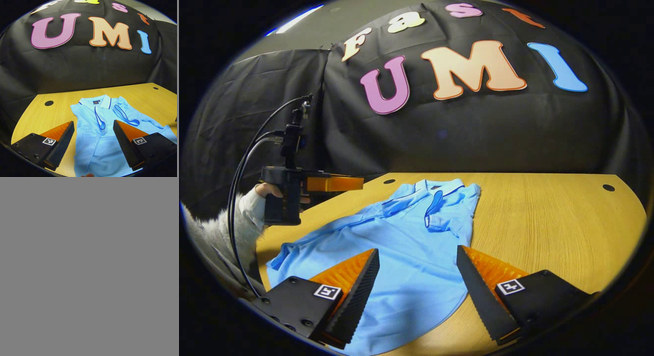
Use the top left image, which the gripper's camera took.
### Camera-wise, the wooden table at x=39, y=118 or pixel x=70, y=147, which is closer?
Pixel x=70, y=147.

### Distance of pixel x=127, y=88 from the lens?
0.499 m.

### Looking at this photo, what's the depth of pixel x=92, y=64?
0.467 m.

